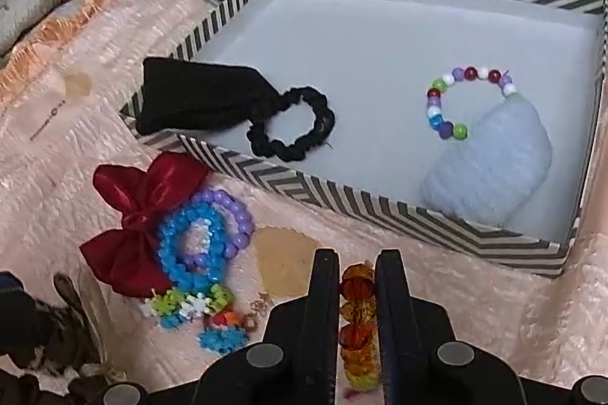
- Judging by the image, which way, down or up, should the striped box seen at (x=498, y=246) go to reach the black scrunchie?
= up
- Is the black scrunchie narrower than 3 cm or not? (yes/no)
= No
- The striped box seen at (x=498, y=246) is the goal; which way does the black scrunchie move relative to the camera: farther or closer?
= closer
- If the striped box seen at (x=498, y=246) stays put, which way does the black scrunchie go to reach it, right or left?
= right
